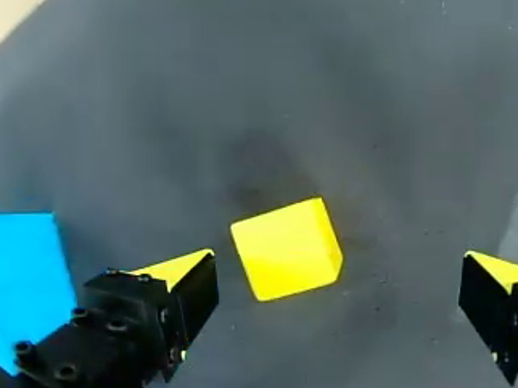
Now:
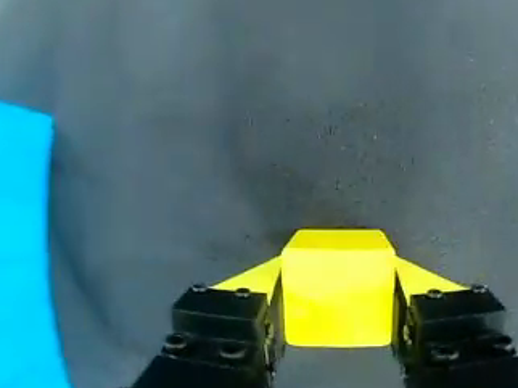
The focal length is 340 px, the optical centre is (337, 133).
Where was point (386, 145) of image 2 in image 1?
[302, 122]
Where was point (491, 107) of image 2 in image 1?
[374, 58]
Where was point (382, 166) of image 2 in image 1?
[305, 139]
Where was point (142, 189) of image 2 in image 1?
[141, 236]
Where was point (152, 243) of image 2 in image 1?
hidden
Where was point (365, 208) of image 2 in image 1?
[306, 176]
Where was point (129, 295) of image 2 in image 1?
hidden
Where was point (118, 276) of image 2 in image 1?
hidden
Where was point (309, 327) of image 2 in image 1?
[286, 277]
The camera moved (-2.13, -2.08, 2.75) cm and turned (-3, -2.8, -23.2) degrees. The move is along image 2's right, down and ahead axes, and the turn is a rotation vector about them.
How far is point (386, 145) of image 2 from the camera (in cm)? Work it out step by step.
Same point in image 1: (302, 122)
Lens distortion: small
With the camera's turn undone = (302, 122) rotated by (3, 2.8, 23.2) degrees = (329, 95)
Shift in x = 329 - 386 = -57 px
Pixels from centre = 329 - 337 = -8 px
Depth = (focal length * move right - pixels from centre * move ahead) / shift = (340 * (-2.13) - (-8) * 2.75) / (-57) = (-724.2 - (-22)) / (-57) = -702.2 / (-57) = 12.3 cm
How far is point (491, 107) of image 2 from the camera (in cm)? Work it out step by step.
Same point in image 1: (374, 58)
Lens distortion: too large to triangulate
Depth ≈ 12.0 cm
